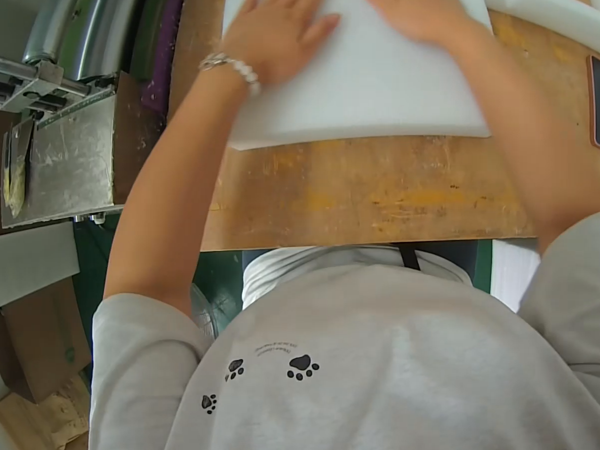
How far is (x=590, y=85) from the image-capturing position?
276 millimetres

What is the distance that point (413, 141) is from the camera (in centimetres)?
33.7

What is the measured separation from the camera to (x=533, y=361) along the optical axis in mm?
135

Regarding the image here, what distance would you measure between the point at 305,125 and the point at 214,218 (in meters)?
0.163

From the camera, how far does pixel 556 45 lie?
0.948 ft

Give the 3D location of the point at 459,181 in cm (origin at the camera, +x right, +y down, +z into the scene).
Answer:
(19.0, -5.6, 33.3)

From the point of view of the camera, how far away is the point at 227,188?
36.9 cm

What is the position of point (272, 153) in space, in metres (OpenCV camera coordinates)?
(-0.034, -0.084, 0.358)

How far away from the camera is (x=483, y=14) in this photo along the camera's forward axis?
0.242m

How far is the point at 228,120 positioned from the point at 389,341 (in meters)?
0.214

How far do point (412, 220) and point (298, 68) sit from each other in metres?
0.213

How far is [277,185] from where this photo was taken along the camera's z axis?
36.2cm

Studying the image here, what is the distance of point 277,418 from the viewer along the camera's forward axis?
147 mm

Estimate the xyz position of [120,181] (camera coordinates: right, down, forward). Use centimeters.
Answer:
(-19.8, -5.0, 29.2)

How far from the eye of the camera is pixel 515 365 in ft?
0.455
